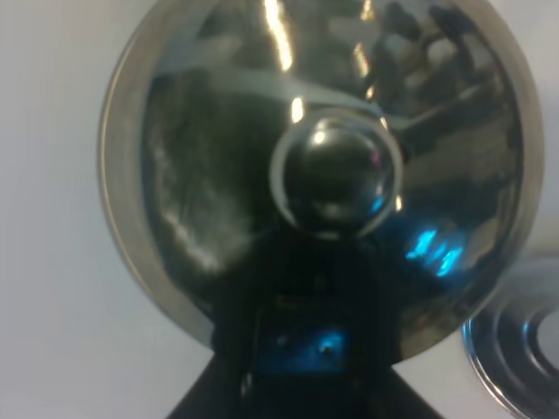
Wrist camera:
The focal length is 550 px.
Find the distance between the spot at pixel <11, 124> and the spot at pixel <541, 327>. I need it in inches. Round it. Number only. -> 11
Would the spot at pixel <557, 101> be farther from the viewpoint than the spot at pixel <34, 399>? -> No
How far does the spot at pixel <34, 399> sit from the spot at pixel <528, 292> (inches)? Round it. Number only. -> 10
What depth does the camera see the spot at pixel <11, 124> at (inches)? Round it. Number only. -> 11
